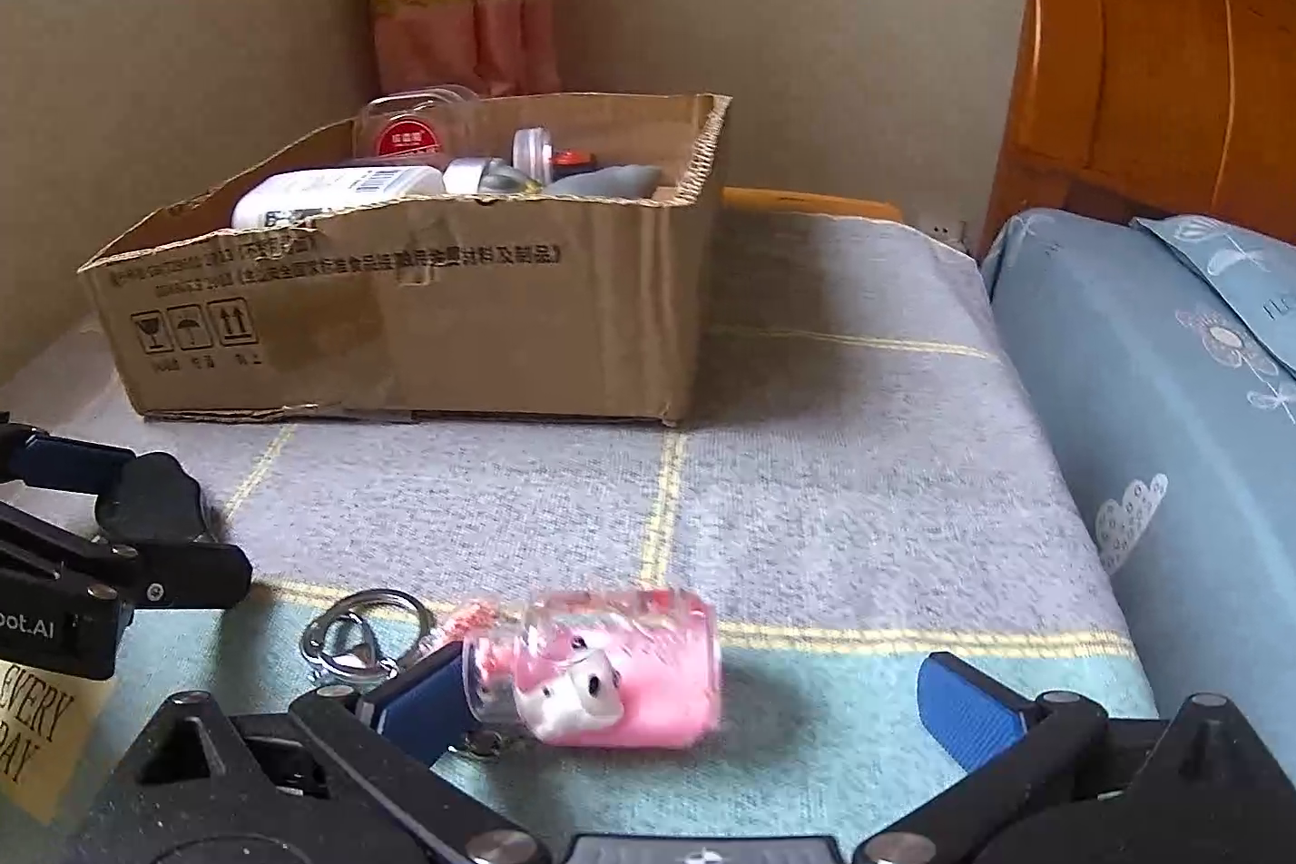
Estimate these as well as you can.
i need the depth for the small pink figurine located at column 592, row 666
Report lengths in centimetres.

About 11.6 centimetres

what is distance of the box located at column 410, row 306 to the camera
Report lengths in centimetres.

About 18.9 centimetres

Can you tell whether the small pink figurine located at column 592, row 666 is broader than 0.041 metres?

No

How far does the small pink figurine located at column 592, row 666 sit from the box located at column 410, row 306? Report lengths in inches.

About 5.3 inches

